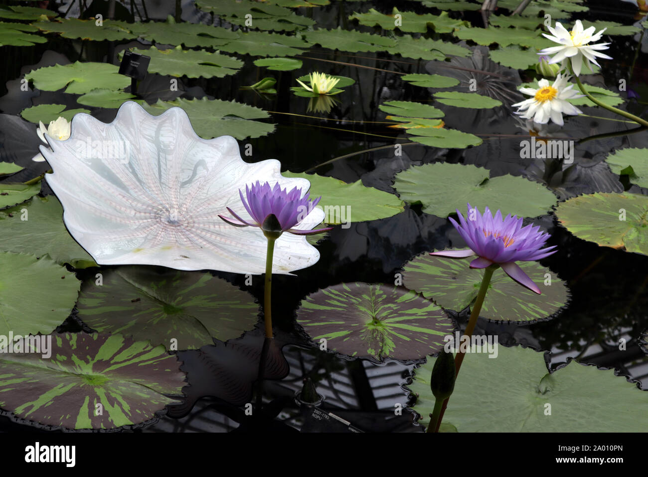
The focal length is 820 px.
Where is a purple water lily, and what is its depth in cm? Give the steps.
Pixel: (499, 243)
Edges: (450, 220), (555, 252)
Size in pixels = √((555 − 450)² + (252 − 220)²) = 110 px
Real size ≈ 13.2 cm
Depth = focal length × real size ÷ size in pixels = 820 × 13.2 ÷ 110 = 98.4 cm
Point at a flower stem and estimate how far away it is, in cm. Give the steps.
Pixel: (469, 330)
Edges: (434, 431), (494, 263)
Size in pixels = √((494 − 434)² + (431 − 263)²) = 178 px
Real size ≈ 21.7 cm
Depth = focal length × real size ÷ size in pixels = 820 × 21.7 ÷ 178 = 100.0 cm
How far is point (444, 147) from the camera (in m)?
1.985
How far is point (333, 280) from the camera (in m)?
1.393
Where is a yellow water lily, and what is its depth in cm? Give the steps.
Pixel: (321, 84)
Edges: (297, 82), (341, 90)
Size in pixels = √((341 − 297)² + (90 − 82)²) = 45 px
Real size ≈ 13.3 cm
Depth = focal length × real size ÷ size in pixels = 820 × 13.3 ÷ 45 = 242.4 cm
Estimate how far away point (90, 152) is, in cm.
135.2
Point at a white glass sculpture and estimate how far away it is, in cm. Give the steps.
Pixel: (166, 194)
Edges: (40, 150), (318, 253)
Size in pixels = √((318 − 40)² + (253 − 150)²) = 296 px
Real size ≈ 47.9 cm
Depth = focal length × real size ÷ size in pixels = 820 × 47.9 ÷ 296 = 132.7 cm
